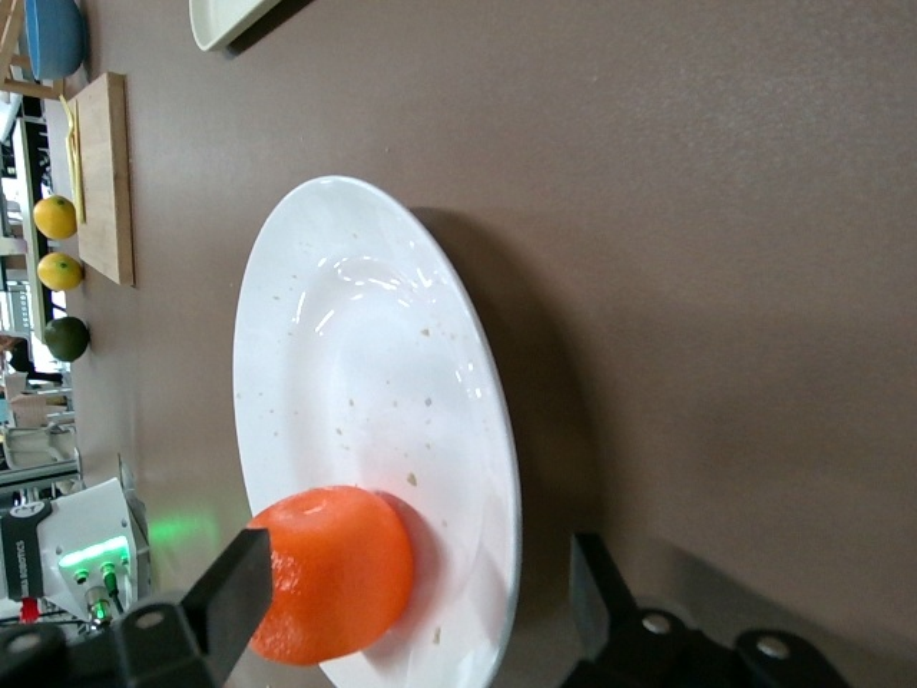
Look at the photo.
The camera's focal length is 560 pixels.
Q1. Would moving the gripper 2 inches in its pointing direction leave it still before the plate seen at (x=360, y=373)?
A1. yes

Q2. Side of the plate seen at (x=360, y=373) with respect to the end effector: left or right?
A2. Horizontally, the plate seen at (x=360, y=373) is offset from the gripper to the left.

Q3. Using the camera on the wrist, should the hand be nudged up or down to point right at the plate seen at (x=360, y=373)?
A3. The gripper, to aim squarely at the plate seen at (x=360, y=373), must move in the image up.

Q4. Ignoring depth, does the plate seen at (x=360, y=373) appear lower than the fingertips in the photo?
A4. No.

